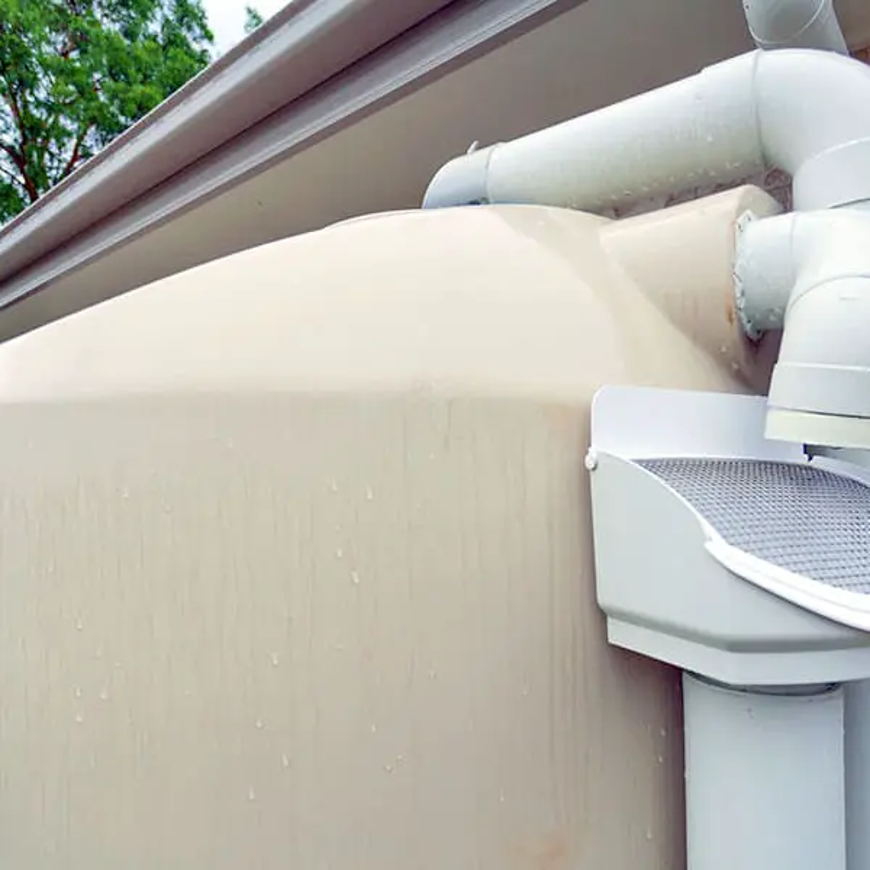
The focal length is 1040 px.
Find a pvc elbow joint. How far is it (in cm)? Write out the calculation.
Location: (838, 324)
Opposite edges: (812, 213), (864, 448)
Span in pixels = √((864 − 812)² + (448 − 213)²) = 241 px
Actual span ≈ 14.7 cm
Distance from the camera = focal length × actual span / span in pixels = 1040 × 14.7 / 241 = 63.4 cm
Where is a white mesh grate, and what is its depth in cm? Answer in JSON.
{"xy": [806, 522], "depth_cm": 62.9}
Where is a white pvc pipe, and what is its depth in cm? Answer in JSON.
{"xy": [717, 141], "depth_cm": 75.7}
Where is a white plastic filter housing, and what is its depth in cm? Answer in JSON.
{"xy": [756, 540], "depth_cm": 60.3}
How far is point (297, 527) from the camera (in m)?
0.655
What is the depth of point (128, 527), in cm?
67.9
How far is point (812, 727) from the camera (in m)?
0.641
